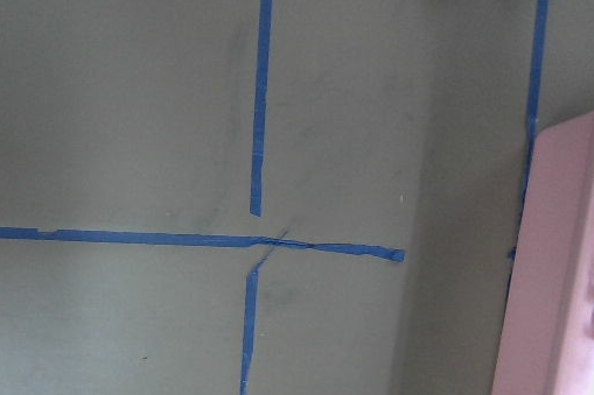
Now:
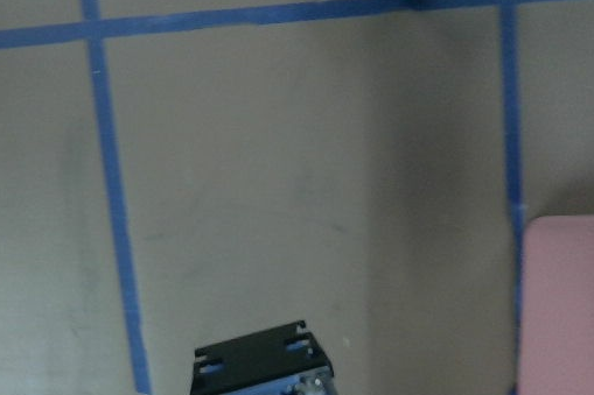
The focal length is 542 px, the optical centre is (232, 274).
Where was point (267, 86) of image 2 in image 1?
[375, 10]
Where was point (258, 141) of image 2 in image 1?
[363, 47]
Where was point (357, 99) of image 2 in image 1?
[434, 28]
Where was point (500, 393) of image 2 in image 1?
[502, 252]
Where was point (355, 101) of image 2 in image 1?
[432, 30]
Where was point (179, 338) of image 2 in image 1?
[286, 178]
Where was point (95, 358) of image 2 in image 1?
[226, 184]
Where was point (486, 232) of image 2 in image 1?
[509, 135]
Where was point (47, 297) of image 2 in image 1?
[201, 135]
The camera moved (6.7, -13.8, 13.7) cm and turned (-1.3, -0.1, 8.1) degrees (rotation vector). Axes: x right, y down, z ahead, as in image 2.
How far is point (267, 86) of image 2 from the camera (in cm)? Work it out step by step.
Match in image 1: (375, 10)
Lens distortion: small
Corrected for the turn = (375, 10) rotated by (1.3, 0.1, -8.1) degrees = (338, -23)
Shift in y = -23 − 86 = -109 px
Pixels from centre = -23 − 274 = -297 px
Depth = (focal length × move down − pixels from centre × move ahead) ÷ shift = (542 × (-13.8) − (-297) × 13.7) ÷ (-109) = (-7479.6 − (-4068.9)) ÷ (-109) = -3410.7 ÷ (-109) = 31.3 cm
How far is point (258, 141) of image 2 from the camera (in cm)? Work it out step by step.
Match in image 1: (363, 47)
Lens distortion: small
Corrected for the turn = (363, 47) rotated by (1.3, 0.1, -8.1) degrees = (331, 16)
Shift in y = 16 − 141 = -125 px
Pixels from centre = 16 − 274 = -258 px
Depth = (focal length × move down − pixels from centre × move ahead) ÷ shift = (542 × (-13.8) − (-258) × 13.7) ÷ (-125) = (-7479.6 − (-3534.6)) ÷ (-125) = -3945 ÷ (-125) = 31.6 cm
